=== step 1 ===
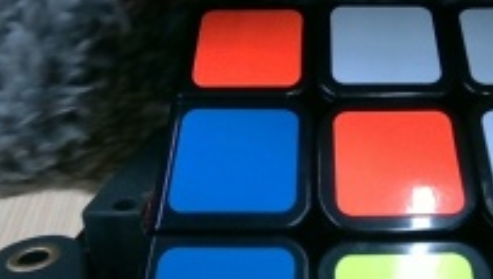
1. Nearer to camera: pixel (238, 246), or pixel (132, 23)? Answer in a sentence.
Pixel (238, 246) is closer to the camera.
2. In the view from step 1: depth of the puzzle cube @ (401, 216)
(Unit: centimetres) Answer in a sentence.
It's roughly 6.7 cm from the lens.
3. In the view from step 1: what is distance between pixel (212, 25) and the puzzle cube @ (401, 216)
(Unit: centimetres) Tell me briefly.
Somewhere around 4.7 cm.
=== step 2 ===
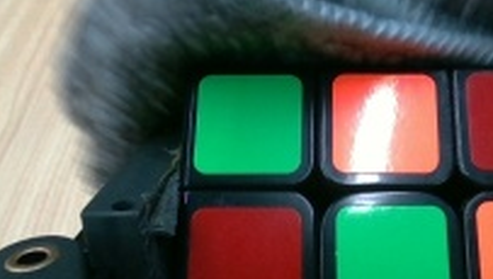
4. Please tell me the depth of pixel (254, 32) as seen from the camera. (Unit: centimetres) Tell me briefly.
About 9.6 cm.
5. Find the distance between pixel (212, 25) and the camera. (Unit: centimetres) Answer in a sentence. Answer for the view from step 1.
Pixel (212, 25) sits about 9.3 cm away.
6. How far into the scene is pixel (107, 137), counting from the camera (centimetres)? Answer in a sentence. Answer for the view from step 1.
It's roughly 11.2 cm from the lens.
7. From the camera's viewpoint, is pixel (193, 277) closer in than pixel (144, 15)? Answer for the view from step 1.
Yes.
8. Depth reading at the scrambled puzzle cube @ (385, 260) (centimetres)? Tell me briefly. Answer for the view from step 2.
Depth: 7.5 cm.
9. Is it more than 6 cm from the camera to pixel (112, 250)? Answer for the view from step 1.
Yes.
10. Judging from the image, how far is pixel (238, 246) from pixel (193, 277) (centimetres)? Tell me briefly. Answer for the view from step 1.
0.7 cm
